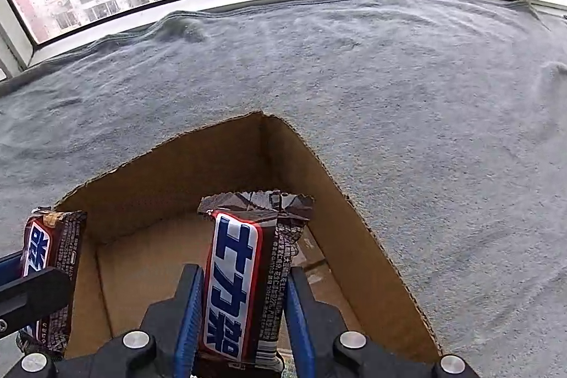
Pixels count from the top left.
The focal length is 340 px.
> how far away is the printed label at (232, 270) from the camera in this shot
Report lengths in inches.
4.4 inches
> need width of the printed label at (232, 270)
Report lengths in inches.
0.7 inches
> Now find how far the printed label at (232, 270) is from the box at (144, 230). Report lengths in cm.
15.6 centimetres
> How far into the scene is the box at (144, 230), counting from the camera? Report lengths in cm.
25.0 centimetres
